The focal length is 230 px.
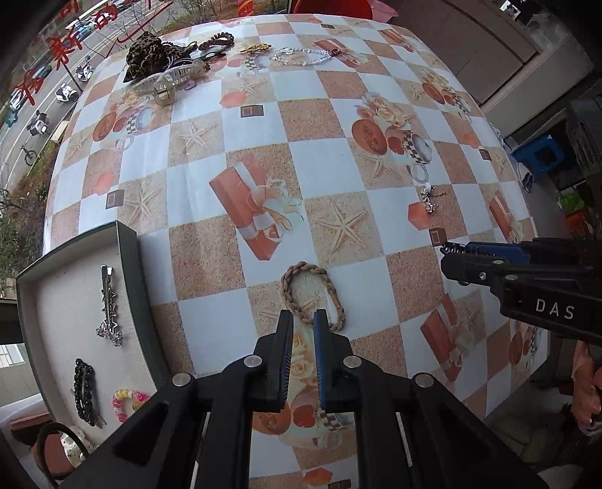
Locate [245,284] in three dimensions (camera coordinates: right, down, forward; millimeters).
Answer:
(-50, 23, 192)

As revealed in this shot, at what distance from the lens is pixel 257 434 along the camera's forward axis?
0.169 m

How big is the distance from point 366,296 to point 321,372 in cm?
13.9

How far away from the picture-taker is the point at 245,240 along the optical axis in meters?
0.199

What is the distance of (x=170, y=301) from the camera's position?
0.180 m

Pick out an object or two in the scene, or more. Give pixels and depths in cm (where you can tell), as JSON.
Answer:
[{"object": "black clip", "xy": [83, 392]}, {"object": "tan braided hair tie", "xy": [312, 292]}, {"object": "crystal bracelet", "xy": [304, 56]}, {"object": "gold clip", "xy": [256, 47]}, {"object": "flowery tie", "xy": [129, 403]}, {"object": "silver star clip", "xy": [107, 307], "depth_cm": 15.6}]

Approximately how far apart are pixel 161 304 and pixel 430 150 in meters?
0.354

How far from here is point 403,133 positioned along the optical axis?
0.246 m

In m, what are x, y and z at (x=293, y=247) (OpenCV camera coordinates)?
(-0.009, -0.009, 0.204)

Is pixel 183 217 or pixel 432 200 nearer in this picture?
pixel 183 217

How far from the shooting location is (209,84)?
0.732ft

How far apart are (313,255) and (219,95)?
0.751 feet

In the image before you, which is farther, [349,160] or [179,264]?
[349,160]

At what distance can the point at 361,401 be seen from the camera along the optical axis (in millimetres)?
58

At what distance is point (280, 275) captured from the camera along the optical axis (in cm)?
19.8

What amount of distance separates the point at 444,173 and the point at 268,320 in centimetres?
27.1

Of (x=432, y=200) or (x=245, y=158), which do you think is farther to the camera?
(x=432, y=200)

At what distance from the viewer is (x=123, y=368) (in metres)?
0.154
